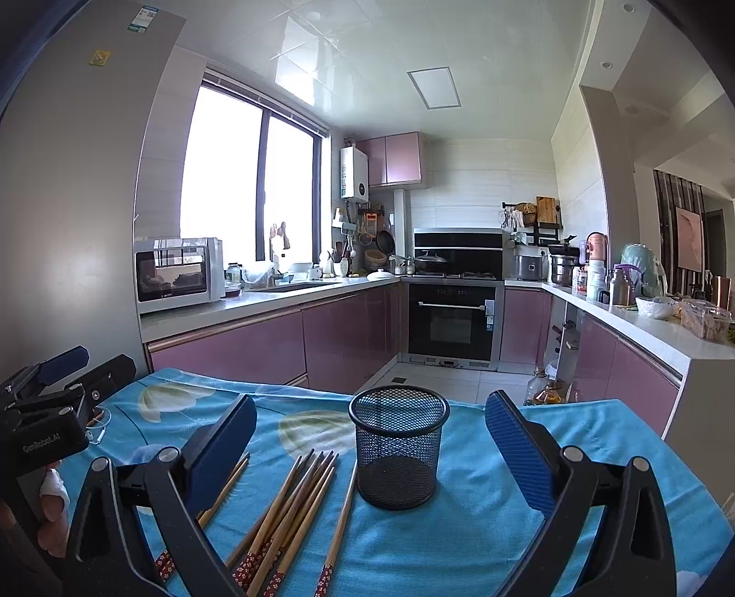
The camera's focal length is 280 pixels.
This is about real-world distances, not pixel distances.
far object the spot at pixel <362, 362> vs the spot at pixel <489, 222>:
the spot at pixel <489, 222>
direct distance the spot at pixel <489, 222>–the spot at pixel <362, 362>:
6.2 ft
distance from camera to the spot at pixel <268, 234>:
6.3 ft
the spot at pixel <285, 173> distance from viewpoint:
6.6 ft
closer to viewer the spot at pixel <506, 98> vs the spot at pixel <515, 138>:
the spot at pixel <506, 98>
the spot at pixel <268, 234> / the spot at pixel <506, 98> distance:
7.2 ft
